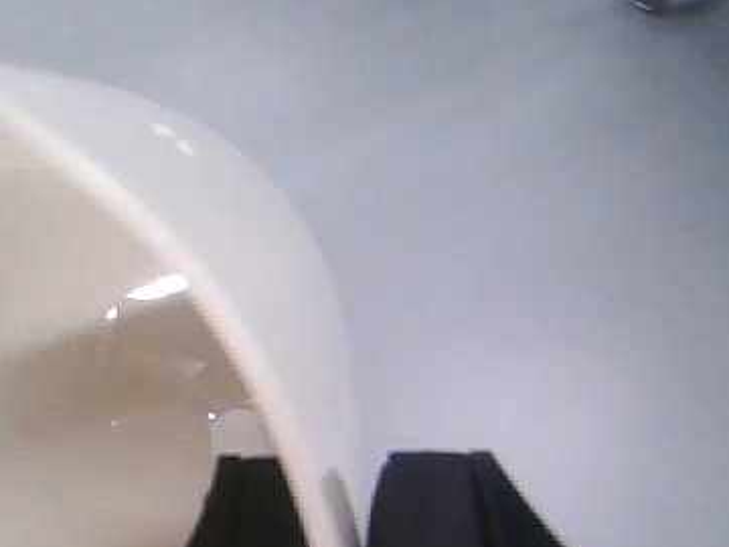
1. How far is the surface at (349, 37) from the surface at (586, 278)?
23.8 inches.
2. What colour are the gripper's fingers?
Black or very dark grey
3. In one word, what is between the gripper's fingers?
Rim
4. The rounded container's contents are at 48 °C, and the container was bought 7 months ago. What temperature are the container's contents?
The container's contents are at 48 °C.
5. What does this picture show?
A close-up of the rim of a shiny white bowl-like container on a pale grey surface, with two dark gripper fingers at the bottom, one on each side of the rim.
